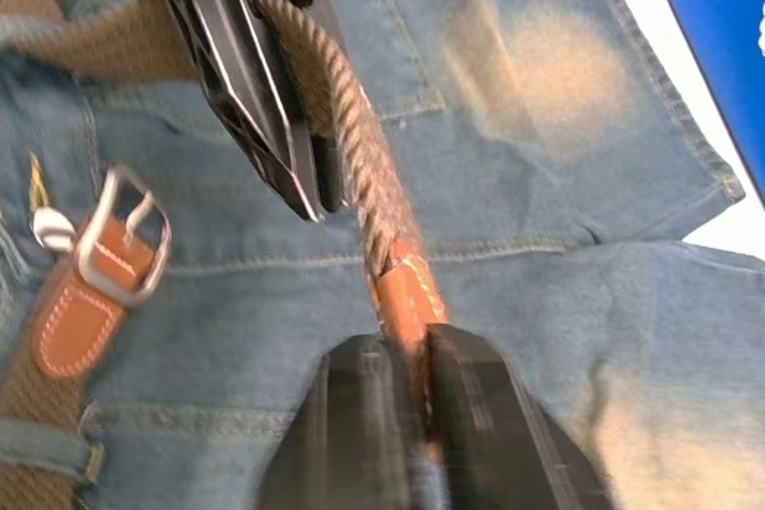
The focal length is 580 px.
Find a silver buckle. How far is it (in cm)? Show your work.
Position in the image: (90, 273)
Endpoints: (90, 221), (168, 254)
Size in the image = √((168 − 90)² + (254 − 221)²) = 85 px
True size ≈ 3.2 cm
Distance from the camera = focal length × true size / size in the image = 580 × 3.2 / 85 = 21.8 cm
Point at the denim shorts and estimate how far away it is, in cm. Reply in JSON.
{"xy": [559, 166], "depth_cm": 35.0}
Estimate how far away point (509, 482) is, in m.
0.063
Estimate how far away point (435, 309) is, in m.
0.101
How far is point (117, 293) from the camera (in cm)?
21.0
